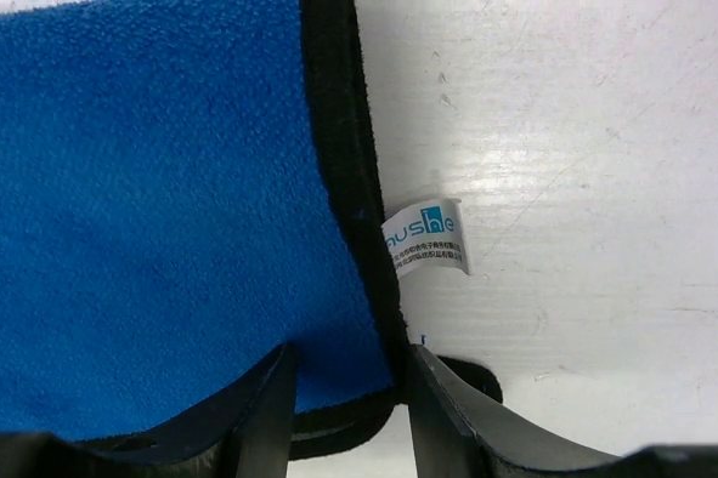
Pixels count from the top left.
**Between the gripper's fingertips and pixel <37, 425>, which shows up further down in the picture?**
Pixel <37, 425> is further down in the picture.

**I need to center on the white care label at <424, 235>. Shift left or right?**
That's right.

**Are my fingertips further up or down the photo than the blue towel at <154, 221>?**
The fingertips are further down in the photo.

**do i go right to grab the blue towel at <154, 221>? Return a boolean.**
false

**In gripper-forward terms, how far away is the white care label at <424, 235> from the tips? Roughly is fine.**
Approx. 2 cm.

